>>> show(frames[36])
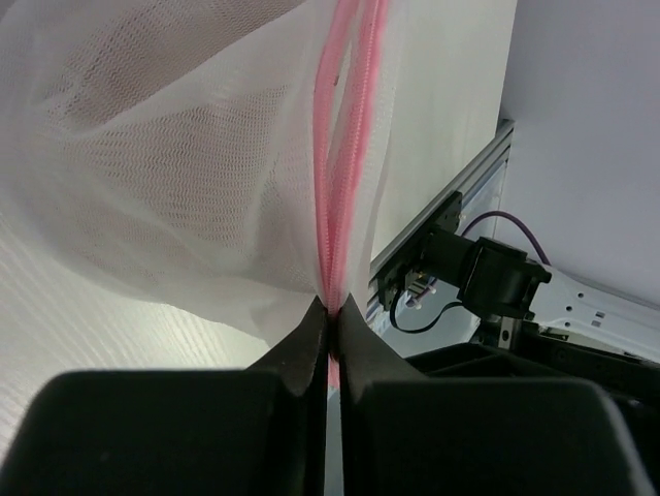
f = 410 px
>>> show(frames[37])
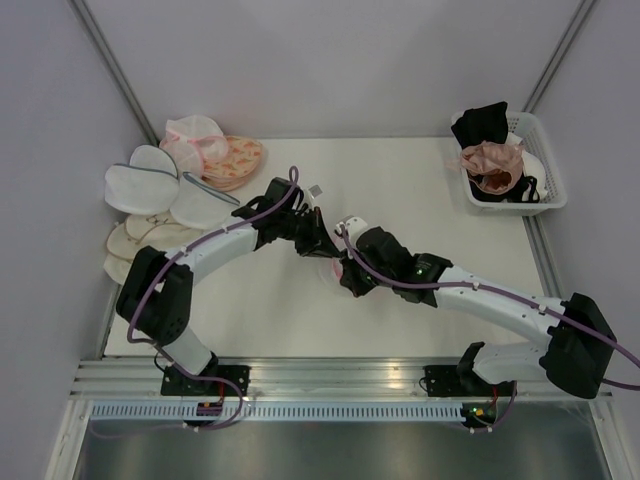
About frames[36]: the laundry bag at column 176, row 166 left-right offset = left 83mm
